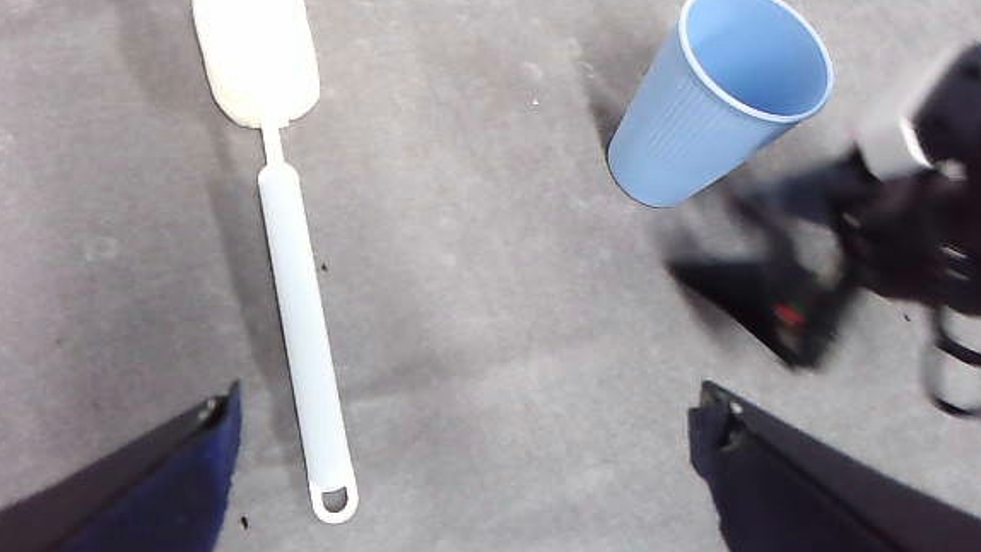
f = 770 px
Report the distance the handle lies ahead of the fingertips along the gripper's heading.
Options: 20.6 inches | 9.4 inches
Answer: 9.4 inches
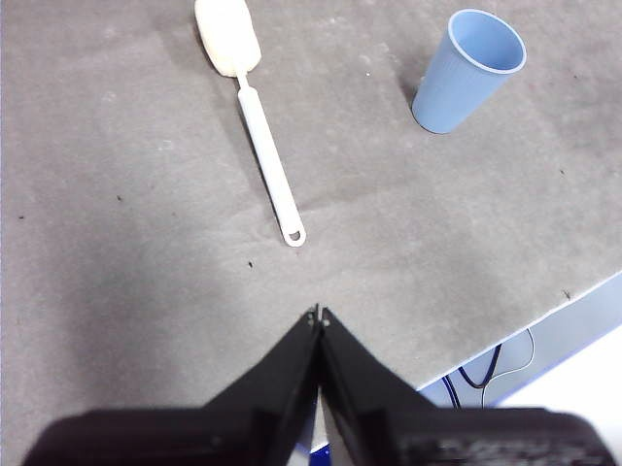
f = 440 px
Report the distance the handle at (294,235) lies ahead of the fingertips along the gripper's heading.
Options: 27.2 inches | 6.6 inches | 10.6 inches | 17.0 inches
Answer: 10.6 inches
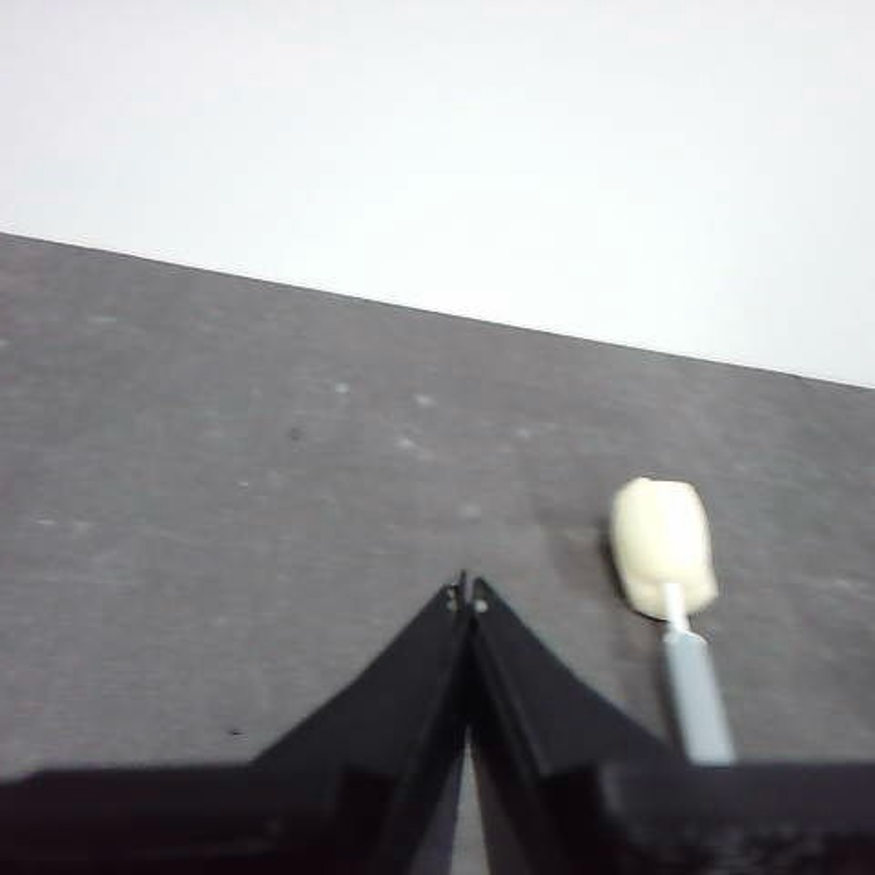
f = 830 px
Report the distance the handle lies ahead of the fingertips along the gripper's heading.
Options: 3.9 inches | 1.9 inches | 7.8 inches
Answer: 7.8 inches
